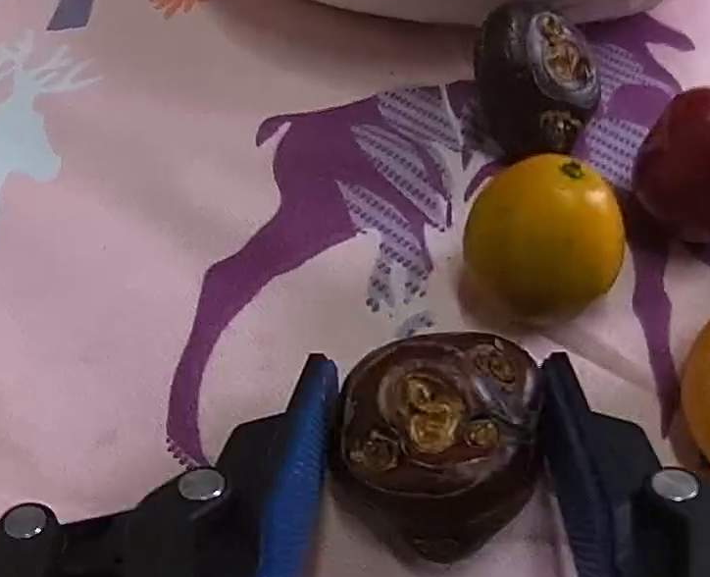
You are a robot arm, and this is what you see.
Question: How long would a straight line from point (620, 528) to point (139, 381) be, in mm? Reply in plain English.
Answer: From point (620, 528) to point (139, 381) it is 113 millimetres.

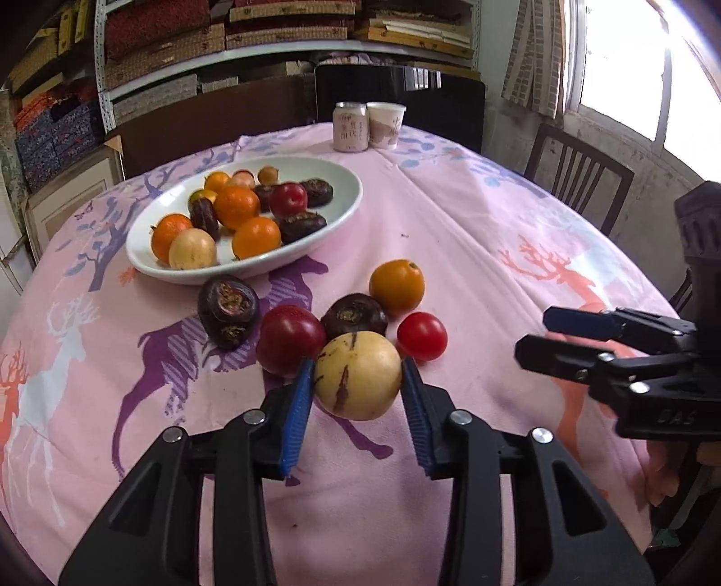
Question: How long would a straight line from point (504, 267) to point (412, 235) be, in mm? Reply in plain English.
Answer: From point (504, 267) to point (412, 235) it is 96 millimetres.

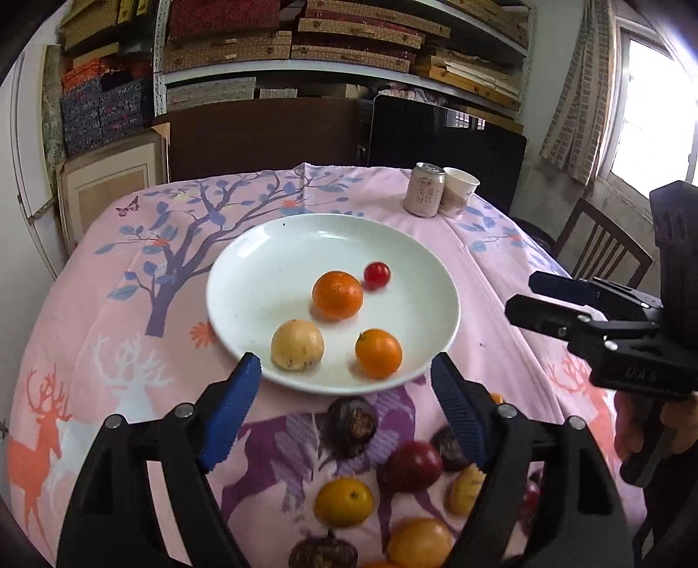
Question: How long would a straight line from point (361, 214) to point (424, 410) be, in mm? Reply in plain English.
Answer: From point (361, 214) to point (424, 410) it is 329 millimetres.

